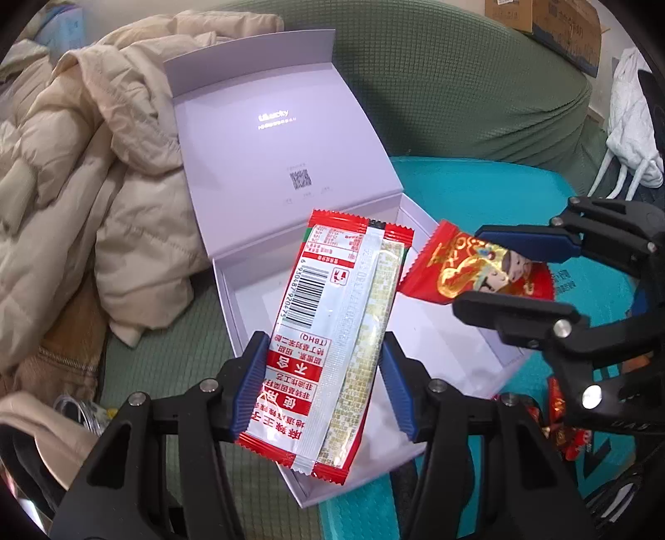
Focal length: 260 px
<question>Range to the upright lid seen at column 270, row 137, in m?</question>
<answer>0.245 metres</answer>
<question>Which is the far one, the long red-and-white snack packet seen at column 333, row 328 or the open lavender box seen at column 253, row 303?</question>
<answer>the open lavender box</answer>
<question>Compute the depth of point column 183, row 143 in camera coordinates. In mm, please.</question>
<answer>225 millimetres</answer>
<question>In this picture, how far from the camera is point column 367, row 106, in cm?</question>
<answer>37.4 centimetres</answer>
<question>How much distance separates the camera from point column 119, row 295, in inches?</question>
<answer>8.3 inches</answer>
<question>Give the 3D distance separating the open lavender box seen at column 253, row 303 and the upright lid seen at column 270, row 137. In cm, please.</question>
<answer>17.9 centimetres</answer>
